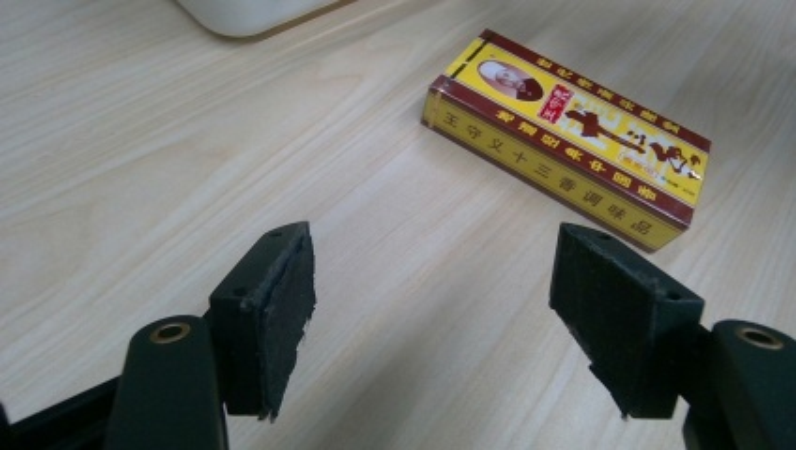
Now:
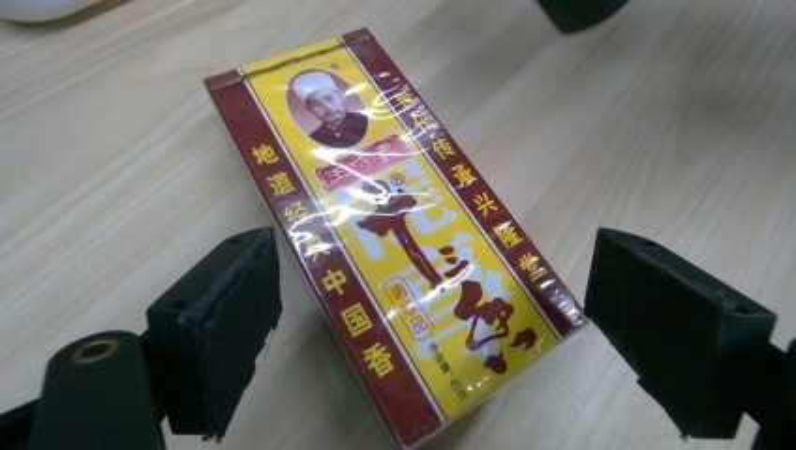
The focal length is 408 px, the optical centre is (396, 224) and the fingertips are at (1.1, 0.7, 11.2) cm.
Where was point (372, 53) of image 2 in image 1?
[506, 42]
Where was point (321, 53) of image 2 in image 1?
[479, 50]
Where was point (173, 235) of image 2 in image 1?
[354, 187]
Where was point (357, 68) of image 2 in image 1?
[505, 53]
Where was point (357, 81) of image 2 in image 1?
[512, 60]
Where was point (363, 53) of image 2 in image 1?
[501, 43]
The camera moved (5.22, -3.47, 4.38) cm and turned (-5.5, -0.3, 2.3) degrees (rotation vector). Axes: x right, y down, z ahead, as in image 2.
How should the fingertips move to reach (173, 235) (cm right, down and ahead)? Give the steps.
Match in image 1: (354, 187)
Lens distortion: small
With the camera's turn undone = (354, 187) rotated by (5.5, 0.3, -2.3) degrees = (353, 149)
Shift in x = 353 - 173 = 180 px
Pixels from centre = 353 - 396 = -43 px
Depth = (focal length * move right - pixels from centre * move ahead) / shift = (408 * 5.22 - (-43) * 4.38) / 180 = (2129.76 - (-188.34)) / 180 = 2318.1 / 180 = 12.9 cm
Right of the camera = (x - centre x) * depth / focal length = (173 - 396) * 12.9 / 408 = -7.1 cm
Down from the camera = (y - centre y) * depth / focal length = (235 - 224) * 12.9 / 408 = 0.3 cm
From the fingertips = (right, down, depth) - fingertips = (-7.1, 0.3, 12.9) - (1.1, 0.7, 11.2) = (-8.2, -0.4, 1.7) cm
Would closing now pinch that exact spot? no
